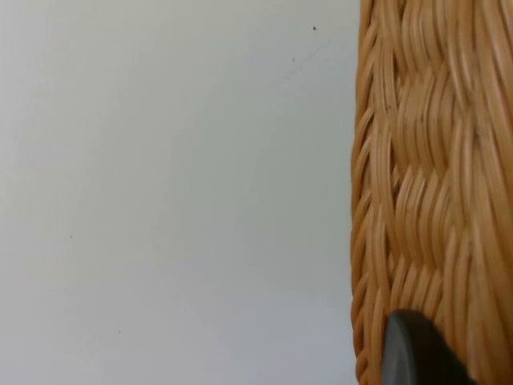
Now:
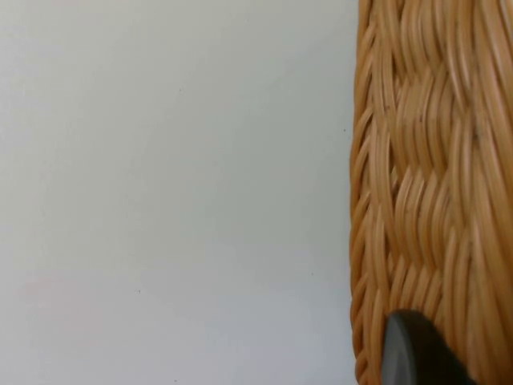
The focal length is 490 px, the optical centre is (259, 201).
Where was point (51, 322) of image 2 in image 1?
out of view
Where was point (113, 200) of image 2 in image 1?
[33, 139]
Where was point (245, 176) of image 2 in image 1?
[184, 110]
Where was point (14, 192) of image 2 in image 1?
out of view
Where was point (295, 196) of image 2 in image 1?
[242, 130]
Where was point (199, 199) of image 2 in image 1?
[133, 136]
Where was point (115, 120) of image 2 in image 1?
[30, 50]
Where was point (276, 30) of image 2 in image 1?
out of view
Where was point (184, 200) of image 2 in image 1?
[116, 138]
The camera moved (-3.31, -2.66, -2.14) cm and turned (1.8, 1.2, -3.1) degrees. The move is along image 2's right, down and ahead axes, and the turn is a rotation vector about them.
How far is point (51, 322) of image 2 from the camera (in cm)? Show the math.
Same point in image 1: out of view, so can't triangulate
Depth by eye: about 23.8 cm
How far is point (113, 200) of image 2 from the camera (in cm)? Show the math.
Same point in image 1: (33, 139)
Lens distortion: small
Without the rotation = (33, 139) rotated by (-1.8, -1.2, 3.1) degrees = (25, 142)
Shift in x = 25 - 113 = -88 px
Pixels from centre = 25 - 259 = -234 px
Depth = (focal length * move right - pixels from centre * move ahead) / shift = (490 * (-3.31) - (-234) * (-2.14)) / (-88) = (-1621.9 - 500.76) / (-88) = -2122.66 / (-88) = 24.1 cm
